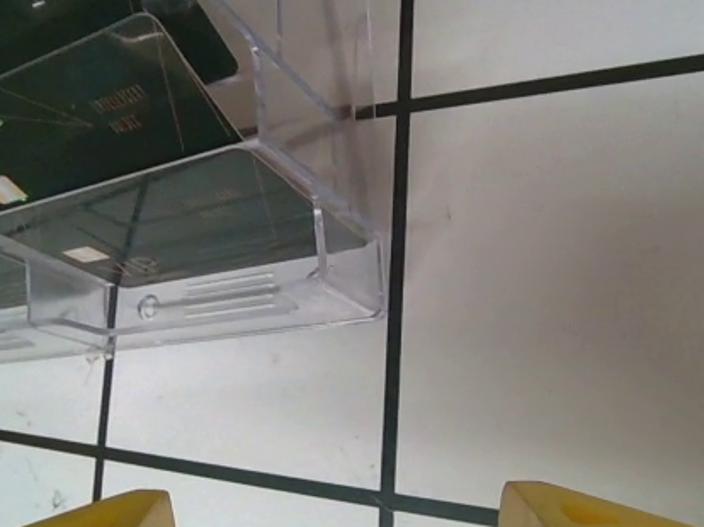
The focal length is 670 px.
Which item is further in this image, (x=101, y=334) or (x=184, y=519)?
(x=101, y=334)

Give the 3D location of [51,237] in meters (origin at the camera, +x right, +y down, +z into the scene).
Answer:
(-0.081, -0.007, 0.176)

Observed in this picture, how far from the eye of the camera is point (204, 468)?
190 mm

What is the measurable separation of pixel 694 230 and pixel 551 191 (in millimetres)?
31

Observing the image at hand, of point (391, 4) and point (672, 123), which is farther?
point (391, 4)

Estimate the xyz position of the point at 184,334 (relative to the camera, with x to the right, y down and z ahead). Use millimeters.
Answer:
(-51, 21, 201)

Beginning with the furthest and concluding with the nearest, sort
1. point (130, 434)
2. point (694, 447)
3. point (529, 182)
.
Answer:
point (130, 434)
point (529, 182)
point (694, 447)

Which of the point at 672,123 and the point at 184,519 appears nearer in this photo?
the point at 672,123

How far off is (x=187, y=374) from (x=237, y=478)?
34 millimetres

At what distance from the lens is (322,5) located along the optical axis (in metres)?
0.196

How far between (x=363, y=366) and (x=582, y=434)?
0.055 metres

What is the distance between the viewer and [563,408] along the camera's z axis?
5.85 inches

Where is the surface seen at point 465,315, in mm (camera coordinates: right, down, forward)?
(27, 12, 162)

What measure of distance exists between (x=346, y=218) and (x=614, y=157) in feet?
0.208

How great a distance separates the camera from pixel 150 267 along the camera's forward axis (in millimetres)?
194

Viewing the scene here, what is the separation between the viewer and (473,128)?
0.169 metres

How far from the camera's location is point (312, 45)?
0.641 feet

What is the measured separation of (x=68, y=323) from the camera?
0.209m

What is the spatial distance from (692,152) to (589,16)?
4.1cm

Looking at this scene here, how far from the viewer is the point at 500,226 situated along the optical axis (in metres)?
0.161

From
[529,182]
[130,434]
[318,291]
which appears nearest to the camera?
[529,182]

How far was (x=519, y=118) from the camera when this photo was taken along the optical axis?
0.164 m

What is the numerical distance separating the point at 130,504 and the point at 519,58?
5.30 inches
